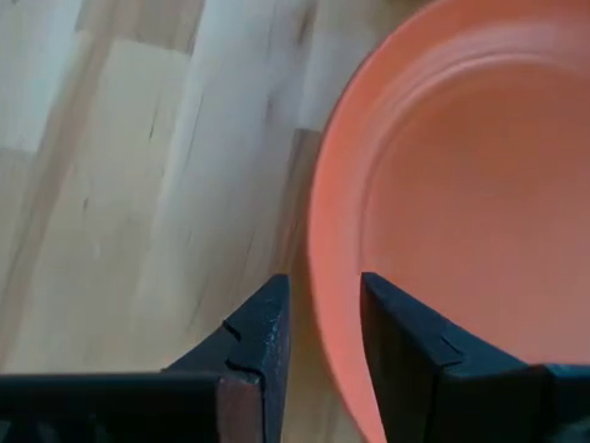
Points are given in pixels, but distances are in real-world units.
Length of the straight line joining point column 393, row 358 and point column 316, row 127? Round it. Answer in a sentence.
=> Measured in 3D, the distance from point column 393, row 358 to point column 316, row 127 is 10 centimeters.
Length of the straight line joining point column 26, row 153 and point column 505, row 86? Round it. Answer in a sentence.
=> Measured in 3D, the distance from point column 26, row 153 to point column 505, row 86 is 18 centimeters.
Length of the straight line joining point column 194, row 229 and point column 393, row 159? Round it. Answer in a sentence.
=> Measured in 3D, the distance from point column 194, row 229 to point column 393, row 159 is 8 centimeters.
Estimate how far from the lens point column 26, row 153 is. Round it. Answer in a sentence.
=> Seen from the camera, point column 26, row 153 lies at a depth of 14 centimeters.
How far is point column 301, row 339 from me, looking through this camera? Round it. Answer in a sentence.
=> Point column 301, row 339 has a depth from the camera of 14 centimeters.
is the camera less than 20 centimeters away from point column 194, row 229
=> yes
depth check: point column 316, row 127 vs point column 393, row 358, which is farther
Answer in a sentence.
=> Out of point column 316, row 127 and point column 393, row 358, the one further from the camera is point column 316, row 127.
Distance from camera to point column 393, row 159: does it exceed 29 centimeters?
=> no
